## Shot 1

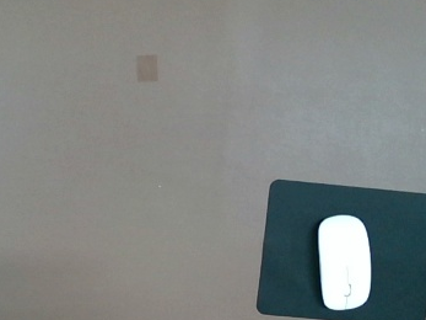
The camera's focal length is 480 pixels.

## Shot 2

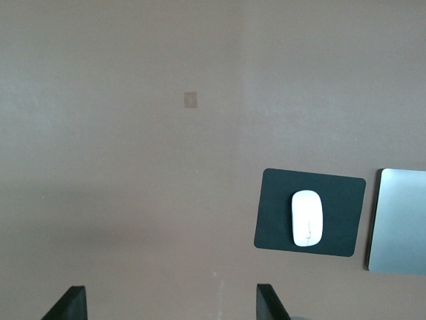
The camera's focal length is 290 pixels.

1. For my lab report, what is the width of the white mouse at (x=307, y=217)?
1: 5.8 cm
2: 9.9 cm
1
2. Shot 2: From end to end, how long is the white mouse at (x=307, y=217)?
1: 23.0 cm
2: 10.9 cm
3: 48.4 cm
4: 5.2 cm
2
